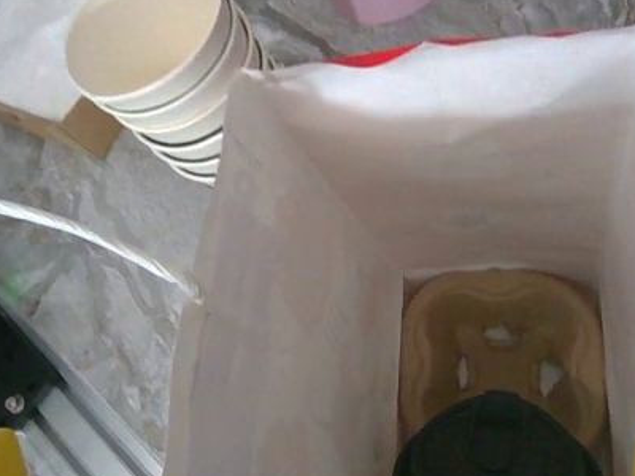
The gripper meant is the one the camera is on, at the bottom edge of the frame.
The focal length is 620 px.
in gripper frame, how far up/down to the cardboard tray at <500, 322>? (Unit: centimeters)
Down by 14.3cm.

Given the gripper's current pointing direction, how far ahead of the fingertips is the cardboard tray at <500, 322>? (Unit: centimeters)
24.1cm.

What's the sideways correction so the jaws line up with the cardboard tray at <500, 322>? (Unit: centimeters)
Right by 10.6cm.

